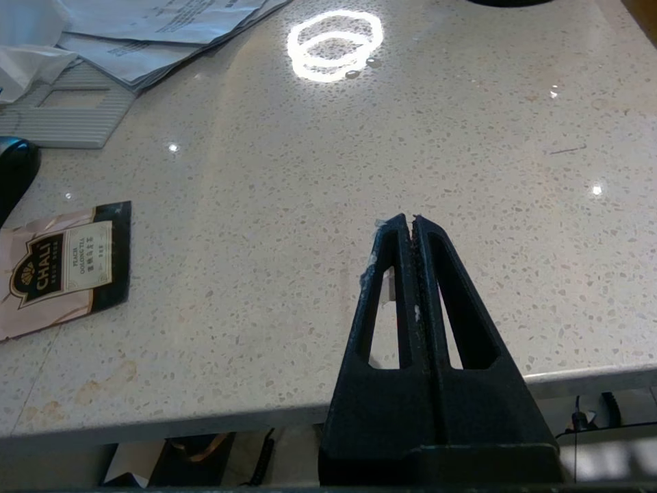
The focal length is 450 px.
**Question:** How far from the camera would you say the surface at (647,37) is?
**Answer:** 34.9 cm.

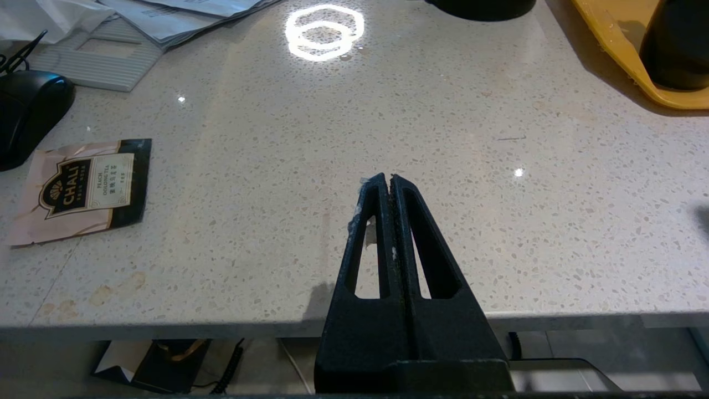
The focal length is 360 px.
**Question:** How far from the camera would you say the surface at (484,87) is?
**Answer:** 36.0 cm.

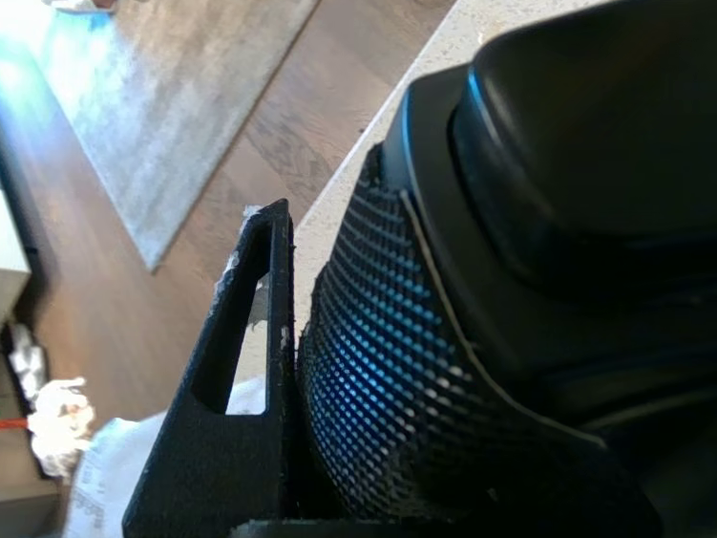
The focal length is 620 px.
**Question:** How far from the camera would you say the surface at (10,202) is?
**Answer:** 289.9 cm.

